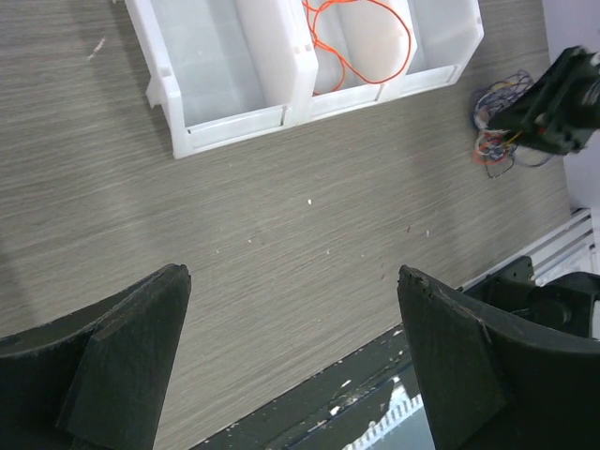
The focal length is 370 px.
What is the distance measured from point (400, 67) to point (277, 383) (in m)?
0.358

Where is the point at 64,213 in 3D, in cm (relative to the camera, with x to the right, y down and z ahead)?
(-19.5, -1.1, 30.0)

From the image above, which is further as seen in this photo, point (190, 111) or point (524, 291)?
point (524, 291)

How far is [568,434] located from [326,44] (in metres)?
0.418

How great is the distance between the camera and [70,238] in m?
0.303

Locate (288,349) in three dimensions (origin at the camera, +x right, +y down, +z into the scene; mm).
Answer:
(-14, 134, 403)

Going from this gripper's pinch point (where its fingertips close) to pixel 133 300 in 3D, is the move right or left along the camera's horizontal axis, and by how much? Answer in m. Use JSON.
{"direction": "left", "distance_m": 0.043}

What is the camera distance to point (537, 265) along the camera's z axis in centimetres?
61.8

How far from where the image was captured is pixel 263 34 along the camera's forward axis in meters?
0.328

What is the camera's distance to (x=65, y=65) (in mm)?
296

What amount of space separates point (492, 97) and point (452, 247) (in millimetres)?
235

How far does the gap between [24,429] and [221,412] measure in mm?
344

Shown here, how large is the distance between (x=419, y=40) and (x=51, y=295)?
19.47 inches

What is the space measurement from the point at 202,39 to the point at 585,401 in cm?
37.7

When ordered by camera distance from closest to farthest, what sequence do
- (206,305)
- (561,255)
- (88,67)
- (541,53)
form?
(88,67), (206,305), (541,53), (561,255)

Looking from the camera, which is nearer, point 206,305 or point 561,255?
point 206,305

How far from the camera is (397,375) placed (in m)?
0.476

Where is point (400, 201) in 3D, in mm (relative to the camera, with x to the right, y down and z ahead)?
(127, -33, 469)

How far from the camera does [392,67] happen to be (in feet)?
1.241

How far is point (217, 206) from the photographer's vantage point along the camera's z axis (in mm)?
360

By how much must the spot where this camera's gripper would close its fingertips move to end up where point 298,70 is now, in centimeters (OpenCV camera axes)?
(0.1, -15.0, 15.9)

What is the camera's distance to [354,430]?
446 millimetres

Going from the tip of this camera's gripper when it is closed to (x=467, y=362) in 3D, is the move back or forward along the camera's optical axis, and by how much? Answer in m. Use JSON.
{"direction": "back", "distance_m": 0.060}

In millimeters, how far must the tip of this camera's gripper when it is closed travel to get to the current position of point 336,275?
285

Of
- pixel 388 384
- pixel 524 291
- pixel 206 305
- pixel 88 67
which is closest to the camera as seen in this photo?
pixel 88 67

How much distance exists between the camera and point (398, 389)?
1.567 feet
